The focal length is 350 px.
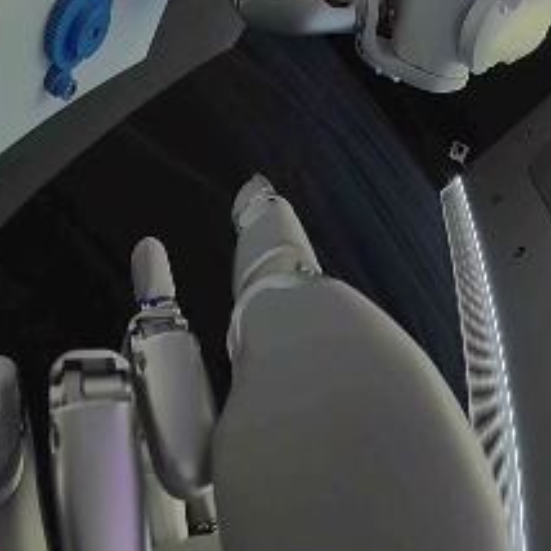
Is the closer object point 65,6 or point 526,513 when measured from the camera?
point 65,6

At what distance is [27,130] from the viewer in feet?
0.73

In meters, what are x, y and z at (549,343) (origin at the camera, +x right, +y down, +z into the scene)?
(1.266, 0.209, 1.316)

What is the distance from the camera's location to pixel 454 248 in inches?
92.25

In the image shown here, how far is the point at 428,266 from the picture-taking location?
1.79 m

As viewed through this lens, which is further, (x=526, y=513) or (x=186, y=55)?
(x=526, y=513)

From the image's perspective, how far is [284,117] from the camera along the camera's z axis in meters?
1.31

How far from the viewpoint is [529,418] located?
3.939 ft

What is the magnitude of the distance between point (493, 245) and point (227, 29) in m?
2.04

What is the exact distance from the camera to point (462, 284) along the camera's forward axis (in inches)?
80.57

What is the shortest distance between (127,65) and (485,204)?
2.61 meters

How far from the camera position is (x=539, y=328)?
1.41 meters

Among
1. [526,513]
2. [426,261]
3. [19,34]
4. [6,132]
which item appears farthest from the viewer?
[426,261]

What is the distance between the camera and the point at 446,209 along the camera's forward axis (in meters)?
2.72

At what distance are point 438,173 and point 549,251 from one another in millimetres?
1410

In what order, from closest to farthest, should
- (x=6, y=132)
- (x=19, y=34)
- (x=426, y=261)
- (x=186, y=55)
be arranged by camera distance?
(x=19, y=34)
(x=6, y=132)
(x=186, y=55)
(x=426, y=261)

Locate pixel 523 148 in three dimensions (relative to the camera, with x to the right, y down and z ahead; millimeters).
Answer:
(1890, -816, 2252)

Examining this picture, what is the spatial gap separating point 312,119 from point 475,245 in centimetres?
138.3

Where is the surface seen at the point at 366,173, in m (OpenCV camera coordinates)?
(0.458, -0.411, 1.700)

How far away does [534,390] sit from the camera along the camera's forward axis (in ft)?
4.12

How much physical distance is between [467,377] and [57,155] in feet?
5.96

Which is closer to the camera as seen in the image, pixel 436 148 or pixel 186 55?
pixel 186 55

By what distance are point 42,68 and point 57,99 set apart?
0.05m
